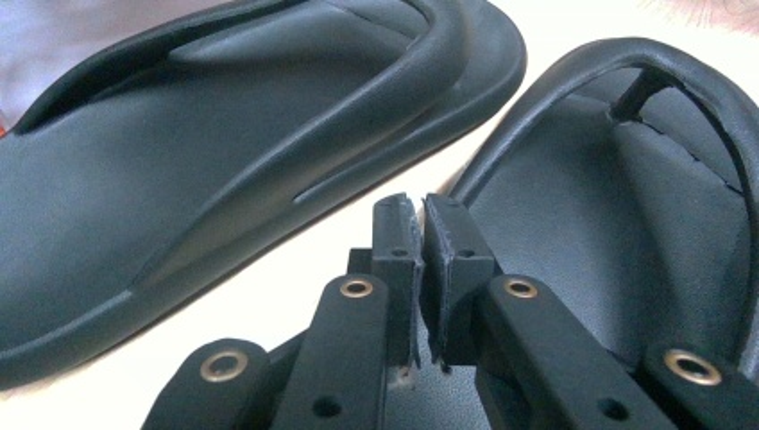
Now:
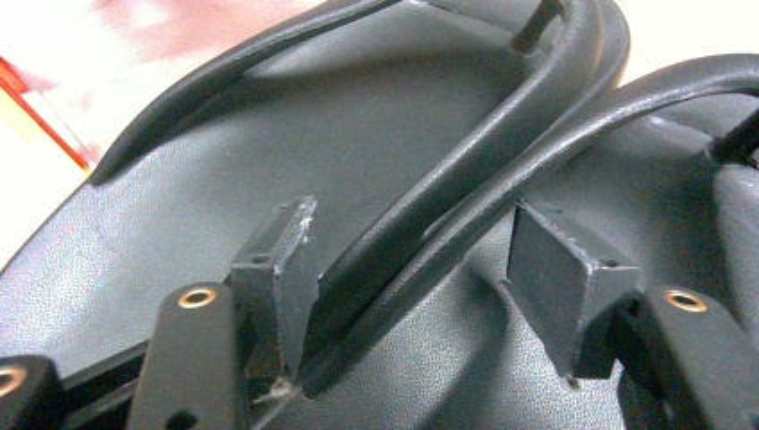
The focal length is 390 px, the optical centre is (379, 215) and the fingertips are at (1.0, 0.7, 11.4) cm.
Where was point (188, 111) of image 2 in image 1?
[111, 82]
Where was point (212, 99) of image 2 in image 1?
[135, 74]
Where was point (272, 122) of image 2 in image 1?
[188, 100]
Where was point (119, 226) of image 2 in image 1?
[33, 172]
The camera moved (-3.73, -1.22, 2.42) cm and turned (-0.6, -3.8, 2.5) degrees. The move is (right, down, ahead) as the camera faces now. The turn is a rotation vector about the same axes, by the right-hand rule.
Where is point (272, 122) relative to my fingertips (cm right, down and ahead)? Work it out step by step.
Match in image 1: (188, 100)
Lens distortion: small
Corrected for the turn = (188, 100) rotated by (0.6, 3.8, -2.5) degrees = (214, 107)
Disparity in x = 214 - 272 = -58 px
Pixels from centre = 214 - 379 = -165 px
Depth = (focal length · move right - pixels from centre · move ahead) / disparity = (390 · (-3.73) - (-165) · 2.42) / (-58) = (-1454.7 - (-399.3)) / (-58) = -1055.4 / (-58) = 18.2 cm
Right of the camera = (x - centre x) · depth / focal length = (272 - 379) · 18.2 / 390 = -5.0 cm
Down from the camera = (y - centre y) · depth / focal length = (122 - 215) · 18.2 / 390 = -4.3 cm
Offset = (right, down, depth) - fingertips = (-5.0, -4.3, 18.2) - (1.0, 0.7, 11.4) = (-6.0, -5.0, 6.8) cm
Between the fingers? no
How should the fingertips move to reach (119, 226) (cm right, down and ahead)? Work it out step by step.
Match in image 1: (33, 172)
Lens distortion: small
Corrected for the turn = (33, 172) rotated by (0.6, 3.8, -2.5) degrees = (75, 184)
Disparity in x = 75 - 119 = -44 px
Pixels from centre = 75 - 379 = -304 px
Depth = (focal length · move right - pixels from centre · move ahead) / disparity = (390 · (-3.73) - (-304) · 2.42) / (-44) = (-1454.7 - (-735.68)) / (-44) = -719.02 / (-44) = 16.3 cm
Right of the camera = (x - centre x) · depth / focal length = (119 - 379) · 16.3 / 390 = -10.9 cm
Down from the camera = (y - centre y) · depth / focal length = (226 - 215) · 16.3 / 390 = 0.5 cm
Offset = (right, down, depth) - fingertips = (-10.9, 0.5, 16.3) - (1.0, 0.7, 11.4) = (-11.9, -0.2, 4.9) cm
Between the fingers? no
